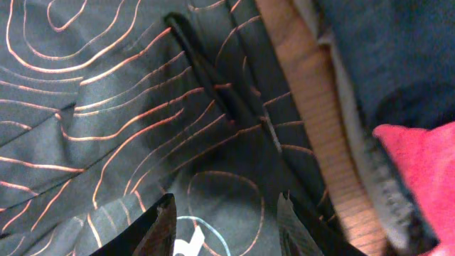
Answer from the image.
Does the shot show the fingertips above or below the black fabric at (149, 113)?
below

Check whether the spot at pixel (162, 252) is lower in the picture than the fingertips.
yes

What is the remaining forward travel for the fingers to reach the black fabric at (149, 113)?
1.7 inches

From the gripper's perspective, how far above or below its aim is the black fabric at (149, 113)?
up by 1.1 inches

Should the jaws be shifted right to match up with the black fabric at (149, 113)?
no

